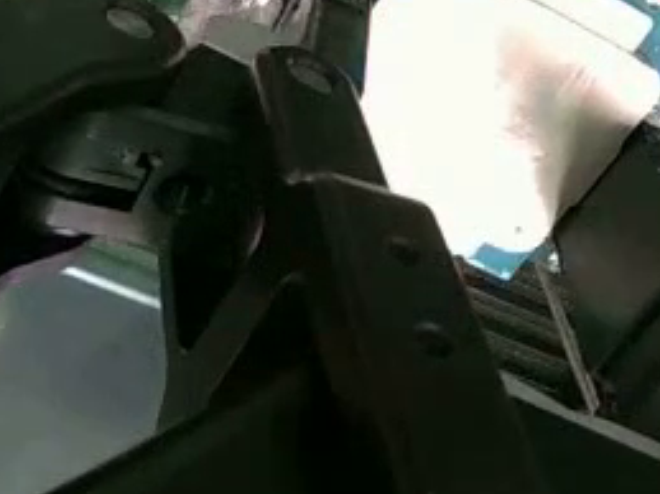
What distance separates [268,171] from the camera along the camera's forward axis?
0.097m

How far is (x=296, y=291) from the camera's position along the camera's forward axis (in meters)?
0.087

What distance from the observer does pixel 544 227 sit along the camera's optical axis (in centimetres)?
15.7

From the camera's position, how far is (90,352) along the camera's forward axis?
228 mm

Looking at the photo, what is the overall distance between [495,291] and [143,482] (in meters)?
0.180

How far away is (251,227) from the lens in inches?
4.15

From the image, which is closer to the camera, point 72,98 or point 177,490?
point 177,490

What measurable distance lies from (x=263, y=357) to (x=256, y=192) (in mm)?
18

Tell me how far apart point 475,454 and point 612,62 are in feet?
0.275

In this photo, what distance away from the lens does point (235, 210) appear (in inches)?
4.26

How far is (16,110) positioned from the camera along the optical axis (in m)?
0.087

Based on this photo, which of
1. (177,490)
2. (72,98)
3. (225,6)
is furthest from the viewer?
(225,6)

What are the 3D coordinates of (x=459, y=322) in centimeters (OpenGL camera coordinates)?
(1.0, -0.6, -8.1)

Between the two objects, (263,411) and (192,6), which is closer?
(263,411)

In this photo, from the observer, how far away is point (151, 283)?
0.807 ft

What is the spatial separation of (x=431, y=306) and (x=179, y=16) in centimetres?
13.8

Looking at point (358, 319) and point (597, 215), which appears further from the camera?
point (597, 215)

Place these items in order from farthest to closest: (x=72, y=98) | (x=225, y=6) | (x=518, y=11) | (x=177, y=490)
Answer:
(x=225, y=6) → (x=518, y=11) → (x=72, y=98) → (x=177, y=490)

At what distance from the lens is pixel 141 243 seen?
0.108 metres

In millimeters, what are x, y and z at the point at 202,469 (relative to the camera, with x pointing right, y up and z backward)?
(-8, -15, -69)

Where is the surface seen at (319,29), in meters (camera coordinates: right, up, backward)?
(-0.001, 0.027, -0.125)

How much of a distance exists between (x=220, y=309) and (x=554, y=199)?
71mm

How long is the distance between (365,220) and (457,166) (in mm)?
66
